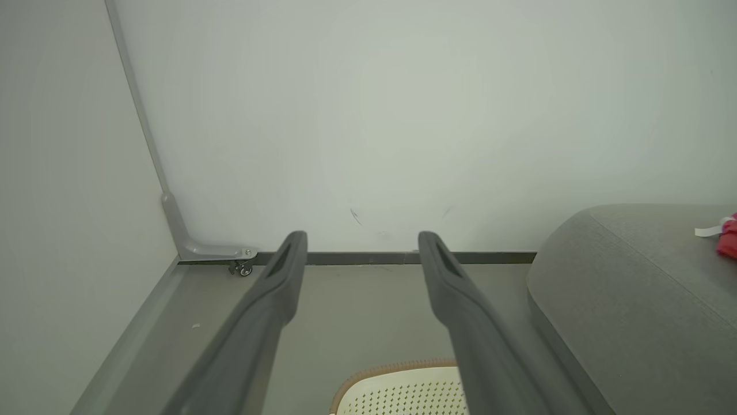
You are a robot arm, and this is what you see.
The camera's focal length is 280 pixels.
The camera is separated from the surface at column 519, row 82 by 66.4 cm.
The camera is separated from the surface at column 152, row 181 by 68.3 cm.
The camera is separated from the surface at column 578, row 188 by 83.3 cm.
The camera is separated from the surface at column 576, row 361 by 54.1 cm.
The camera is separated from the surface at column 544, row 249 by 65.3 cm.
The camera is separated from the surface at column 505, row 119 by 71.0 cm.
